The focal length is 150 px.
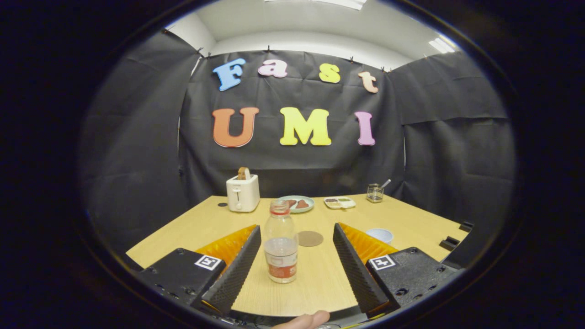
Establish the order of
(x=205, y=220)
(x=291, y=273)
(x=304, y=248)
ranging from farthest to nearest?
1. (x=205, y=220)
2. (x=304, y=248)
3. (x=291, y=273)

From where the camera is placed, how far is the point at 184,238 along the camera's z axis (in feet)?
1.037

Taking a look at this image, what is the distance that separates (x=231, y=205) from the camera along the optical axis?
62.9 centimetres

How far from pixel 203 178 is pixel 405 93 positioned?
1853 millimetres

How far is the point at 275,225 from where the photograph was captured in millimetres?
220

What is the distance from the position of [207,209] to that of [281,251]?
605 millimetres

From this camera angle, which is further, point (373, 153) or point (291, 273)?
point (373, 153)

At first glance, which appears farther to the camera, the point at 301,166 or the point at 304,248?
the point at 301,166

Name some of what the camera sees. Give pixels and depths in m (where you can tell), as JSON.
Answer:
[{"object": "cup", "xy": [380, 235]}, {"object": "coaster", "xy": [311, 238], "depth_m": 0.424}, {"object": "bottle", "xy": [280, 242], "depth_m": 0.207}]

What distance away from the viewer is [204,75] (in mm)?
777

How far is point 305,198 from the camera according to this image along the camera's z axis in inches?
32.55

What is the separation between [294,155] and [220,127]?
0.552m

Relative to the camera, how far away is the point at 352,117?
986mm

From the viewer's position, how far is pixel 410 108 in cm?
88.2

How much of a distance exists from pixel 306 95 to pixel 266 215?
921 millimetres

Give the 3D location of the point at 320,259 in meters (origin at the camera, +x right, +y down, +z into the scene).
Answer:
(0.062, 0.275, 0.305)

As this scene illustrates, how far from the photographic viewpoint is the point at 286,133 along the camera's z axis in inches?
36.85

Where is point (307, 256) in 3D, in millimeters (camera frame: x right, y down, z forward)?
(28, 274, 321)
